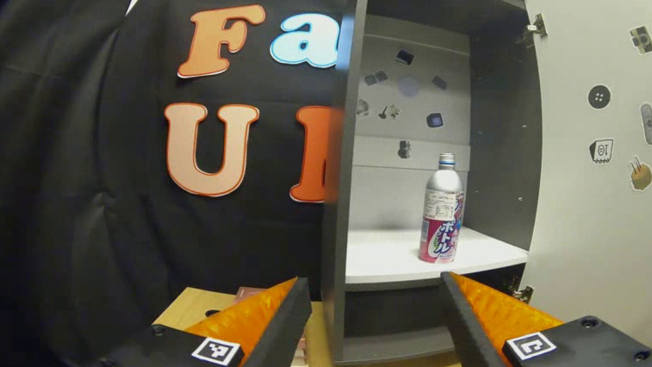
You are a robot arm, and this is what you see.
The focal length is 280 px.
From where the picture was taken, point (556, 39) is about 28.6 cm away.
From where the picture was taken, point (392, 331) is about 48.4 cm away.
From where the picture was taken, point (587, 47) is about 22.4 cm away.
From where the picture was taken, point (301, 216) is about 75.9 cm away.
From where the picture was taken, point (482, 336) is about 7.9 cm away.
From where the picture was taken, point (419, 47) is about 60.5 cm away.
